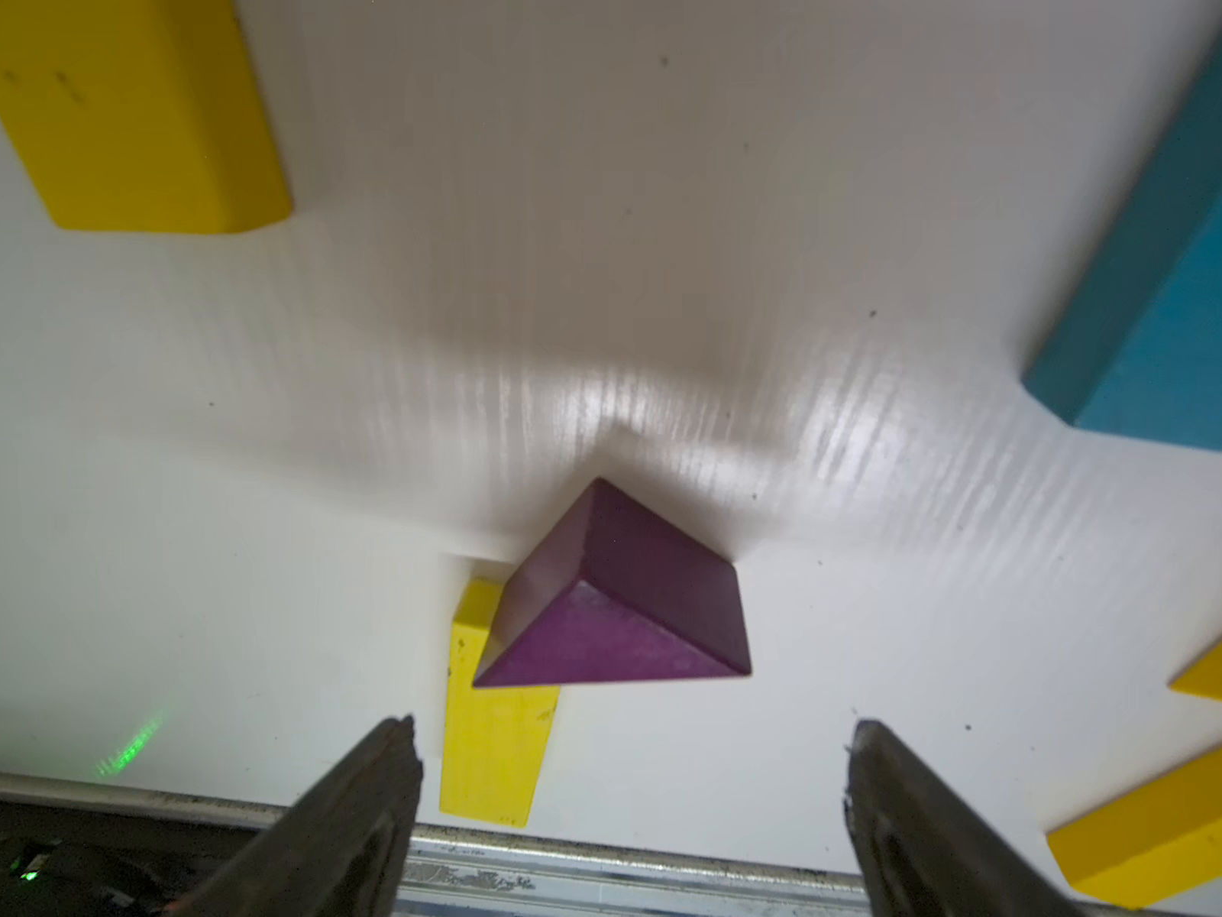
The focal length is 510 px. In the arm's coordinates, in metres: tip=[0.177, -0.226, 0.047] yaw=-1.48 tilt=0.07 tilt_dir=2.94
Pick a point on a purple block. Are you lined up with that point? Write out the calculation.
Purple block: pixel (620, 603)
Going straight down, the gripper lands at: (633, 692)
Gap right in the picture ≈ -0.002 m
Gap up in the picture ≈ 0.024 m
Picture right, in the arm's axes = (cos(yaw), sin(yaw)) = (cos(-1.48), sin(-1.48)) = (0.091, -0.996)
Picture up, in the arm's axes = (-sin(yaw), cos(yaw)) = (0.996, 0.091)
Move = gap right × picture right + gap up × picture up = -0.002 × (0.091, -0.996) + 0.024 × (0.996, 0.091) = (0.024, 0.004) m
Target = tip + move = (0.177, -0.226) + (0.024, 0.004) = (0.201, -0.222) m
Distance to move = √(0.024² + 0.004²) = 0.024 m
Lined up (within 0.02 m)? 0.024 ≥ 0.02, so no
